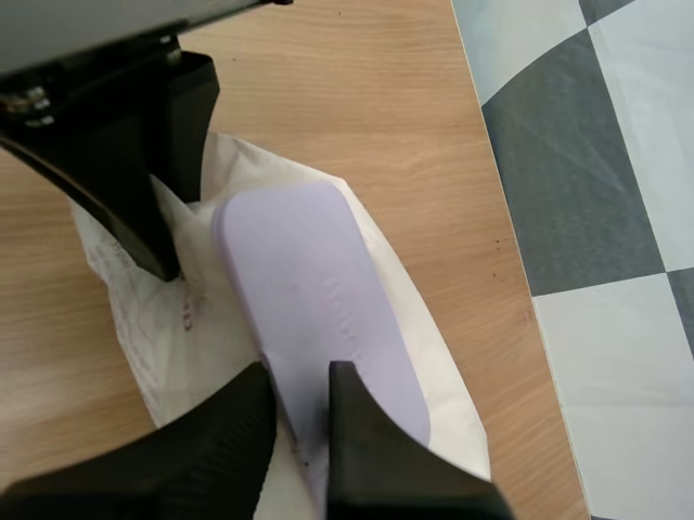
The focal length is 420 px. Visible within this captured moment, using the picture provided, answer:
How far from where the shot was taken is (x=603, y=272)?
0.27m

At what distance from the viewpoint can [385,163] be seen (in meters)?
0.27

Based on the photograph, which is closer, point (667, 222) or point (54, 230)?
point (54, 230)

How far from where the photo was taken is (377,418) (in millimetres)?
80

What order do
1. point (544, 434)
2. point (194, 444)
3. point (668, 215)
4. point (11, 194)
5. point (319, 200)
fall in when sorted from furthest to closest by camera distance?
1. point (544, 434)
2. point (668, 215)
3. point (11, 194)
4. point (319, 200)
5. point (194, 444)

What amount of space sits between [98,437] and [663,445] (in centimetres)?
31.0

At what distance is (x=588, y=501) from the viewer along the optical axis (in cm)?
29.4

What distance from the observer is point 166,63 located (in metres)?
0.11

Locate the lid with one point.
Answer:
(316,283)

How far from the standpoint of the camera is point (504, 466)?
0.868ft

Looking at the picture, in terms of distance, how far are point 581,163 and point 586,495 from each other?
23.2cm

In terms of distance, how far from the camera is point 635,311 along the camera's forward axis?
0.852 feet

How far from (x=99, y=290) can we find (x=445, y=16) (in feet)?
1.00

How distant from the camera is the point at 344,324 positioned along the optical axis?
0.453 ft

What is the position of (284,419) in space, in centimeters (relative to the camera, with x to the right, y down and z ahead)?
(-1.9, 4.4, 12.0)

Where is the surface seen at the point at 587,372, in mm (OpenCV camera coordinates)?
(163, 74, 286)

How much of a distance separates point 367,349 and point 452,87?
0.793 feet

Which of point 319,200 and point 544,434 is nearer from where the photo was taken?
point 319,200
